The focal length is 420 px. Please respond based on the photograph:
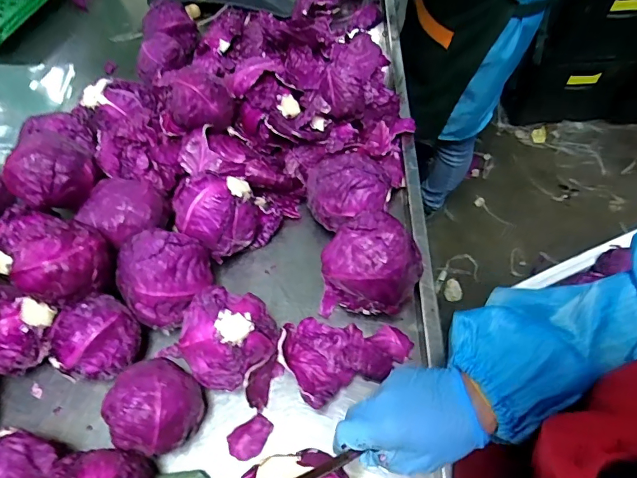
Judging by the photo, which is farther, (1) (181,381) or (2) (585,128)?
(2) (585,128)

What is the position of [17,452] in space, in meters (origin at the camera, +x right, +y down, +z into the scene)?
(-0.298, 0.211, 0.417)

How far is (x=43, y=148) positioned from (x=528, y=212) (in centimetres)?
155.9

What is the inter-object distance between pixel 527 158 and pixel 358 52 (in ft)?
4.043

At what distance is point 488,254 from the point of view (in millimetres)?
1492

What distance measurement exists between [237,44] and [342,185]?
0.338 meters

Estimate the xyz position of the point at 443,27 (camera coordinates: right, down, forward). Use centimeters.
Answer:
(25.9, -43.7, 87.3)

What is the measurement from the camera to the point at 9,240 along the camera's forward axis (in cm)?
53.3

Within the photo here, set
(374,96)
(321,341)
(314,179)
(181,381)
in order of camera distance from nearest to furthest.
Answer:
1. (181,381)
2. (321,341)
3. (314,179)
4. (374,96)

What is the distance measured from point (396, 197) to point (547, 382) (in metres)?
0.434

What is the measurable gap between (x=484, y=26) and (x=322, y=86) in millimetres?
423

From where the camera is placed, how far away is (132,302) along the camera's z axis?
50.8 cm

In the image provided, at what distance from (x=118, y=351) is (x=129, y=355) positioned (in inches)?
0.55

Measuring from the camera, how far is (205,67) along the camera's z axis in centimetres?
68.5

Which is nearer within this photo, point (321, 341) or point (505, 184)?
point (321, 341)

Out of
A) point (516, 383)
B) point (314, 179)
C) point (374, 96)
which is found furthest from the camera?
point (374, 96)

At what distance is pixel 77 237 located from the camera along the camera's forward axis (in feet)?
1.647

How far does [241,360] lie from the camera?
1.567ft

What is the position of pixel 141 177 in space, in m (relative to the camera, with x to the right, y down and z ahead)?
(-0.270, -0.095, 0.645)

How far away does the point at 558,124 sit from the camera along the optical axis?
5.901 ft

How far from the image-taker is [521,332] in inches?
12.77

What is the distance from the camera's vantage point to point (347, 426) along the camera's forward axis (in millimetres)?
336
